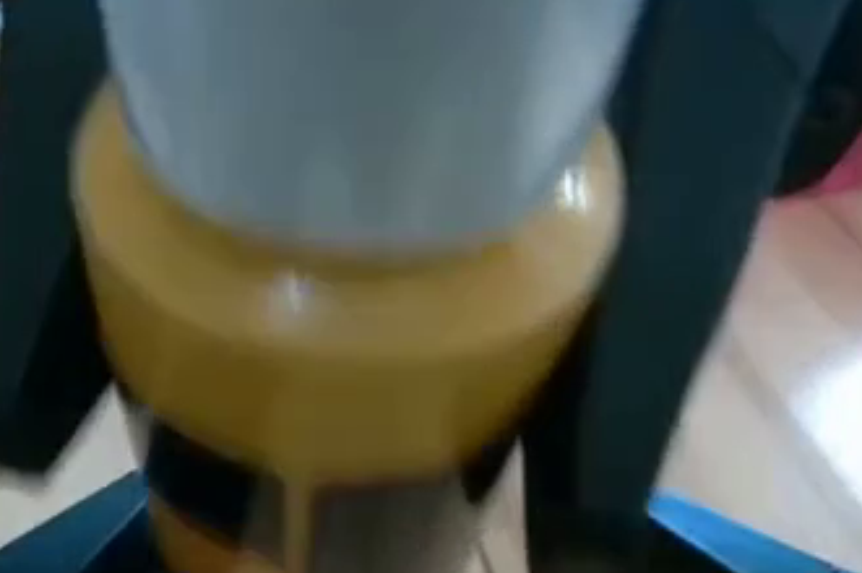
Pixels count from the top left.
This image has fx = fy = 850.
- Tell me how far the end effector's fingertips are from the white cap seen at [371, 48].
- 78 millimeters
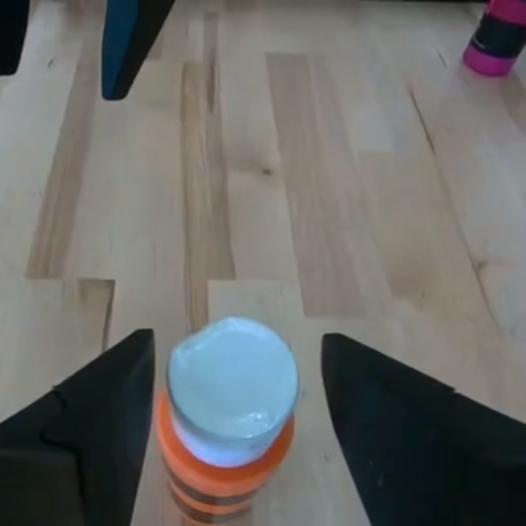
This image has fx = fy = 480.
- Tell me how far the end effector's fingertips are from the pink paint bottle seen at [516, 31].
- 332 millimeters
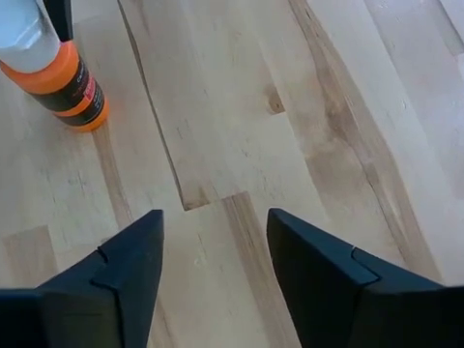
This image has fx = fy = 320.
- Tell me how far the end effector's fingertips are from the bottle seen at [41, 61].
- 105 millimeters
